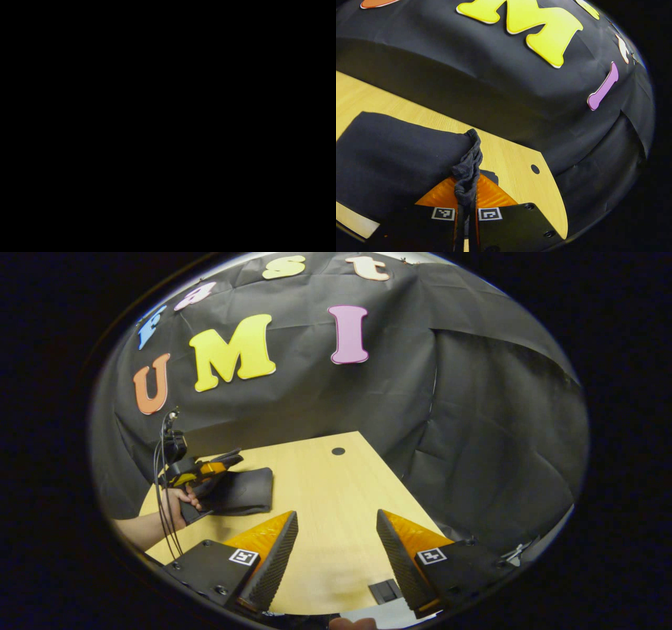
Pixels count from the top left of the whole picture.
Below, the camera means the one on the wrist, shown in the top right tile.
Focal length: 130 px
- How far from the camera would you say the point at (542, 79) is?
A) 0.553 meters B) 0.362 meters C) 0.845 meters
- B) 0.362 meters
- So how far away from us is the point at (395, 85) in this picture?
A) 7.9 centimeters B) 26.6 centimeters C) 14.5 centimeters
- B) 26.6 centimeters
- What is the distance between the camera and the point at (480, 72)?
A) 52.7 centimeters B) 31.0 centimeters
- B) 31.0 centimeters
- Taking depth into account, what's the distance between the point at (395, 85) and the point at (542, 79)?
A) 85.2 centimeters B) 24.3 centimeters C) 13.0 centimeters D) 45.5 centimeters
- D) 45.5 centimeters
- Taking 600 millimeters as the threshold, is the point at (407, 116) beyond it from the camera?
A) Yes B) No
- B) No
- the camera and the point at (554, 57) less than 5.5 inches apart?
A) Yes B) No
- B) No
